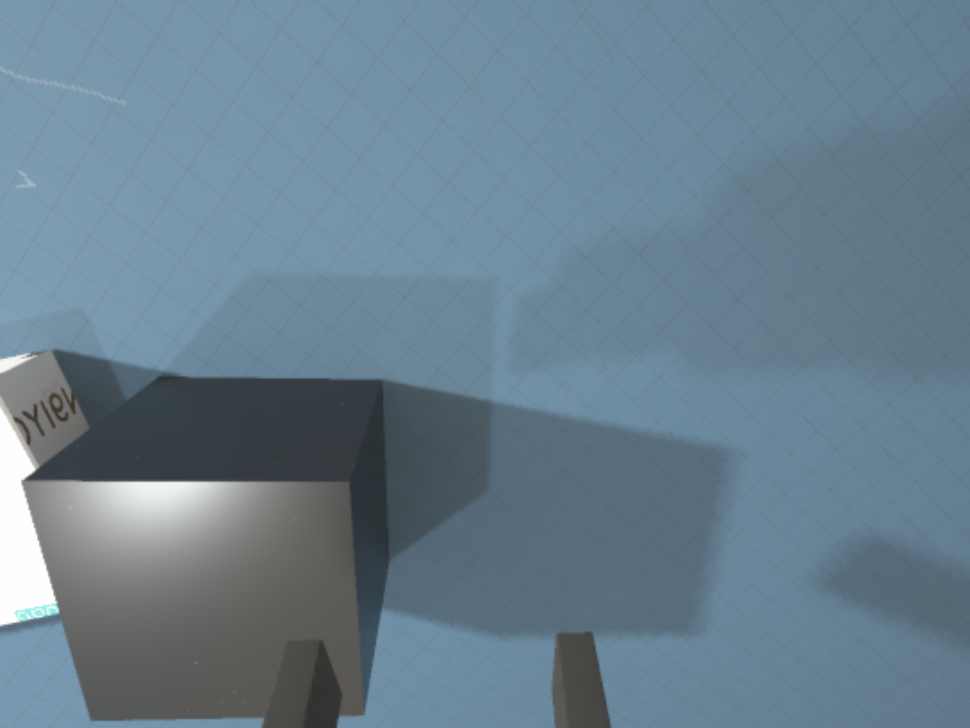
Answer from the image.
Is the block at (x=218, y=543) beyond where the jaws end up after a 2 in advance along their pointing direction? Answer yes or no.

no

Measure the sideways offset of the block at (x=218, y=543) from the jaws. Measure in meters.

0.05 to the left

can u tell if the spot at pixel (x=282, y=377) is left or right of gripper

left

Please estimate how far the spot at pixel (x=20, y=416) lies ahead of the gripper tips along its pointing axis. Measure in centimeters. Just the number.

7

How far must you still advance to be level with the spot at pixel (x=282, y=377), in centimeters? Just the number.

9

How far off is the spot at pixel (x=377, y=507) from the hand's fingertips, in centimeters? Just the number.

7

